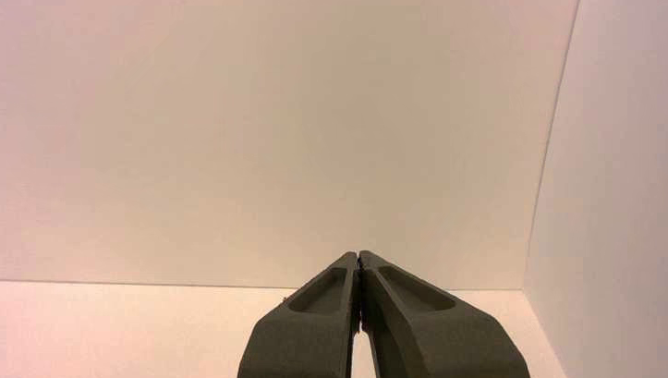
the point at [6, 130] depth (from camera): 62 cm
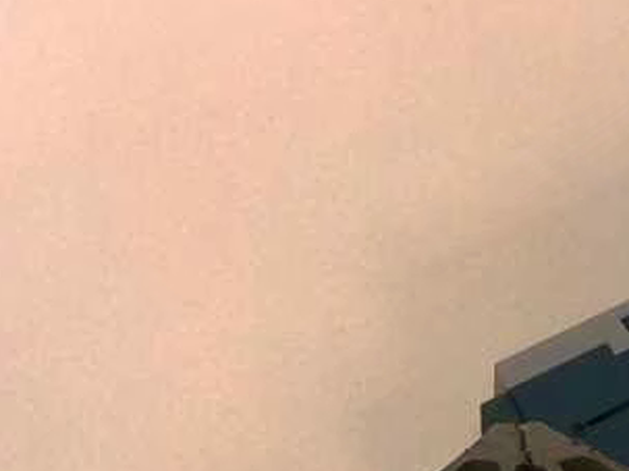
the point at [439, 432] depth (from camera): 37 cm
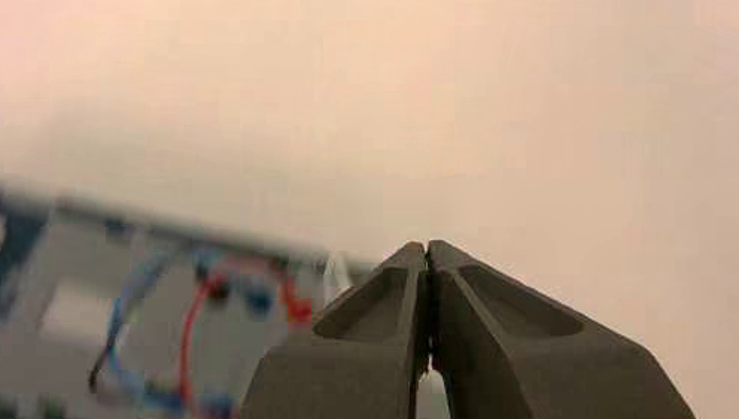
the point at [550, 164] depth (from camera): 44 cm
